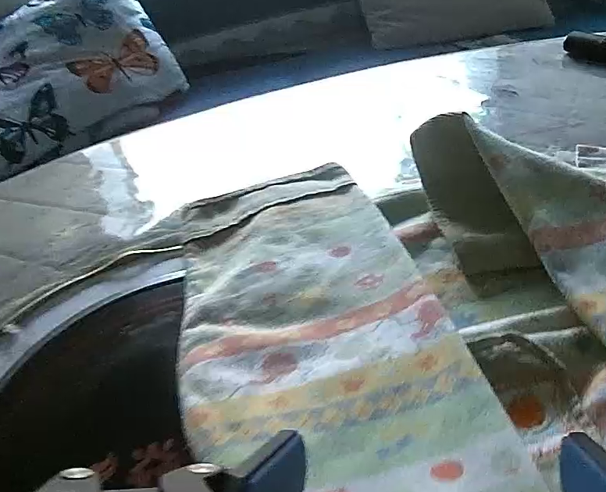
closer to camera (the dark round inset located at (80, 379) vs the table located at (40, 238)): the dark round inset
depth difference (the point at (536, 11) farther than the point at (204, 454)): 144.7 cm
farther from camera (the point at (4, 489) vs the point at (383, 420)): the point at (4, 489)
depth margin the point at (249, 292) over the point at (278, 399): 5.9 cm
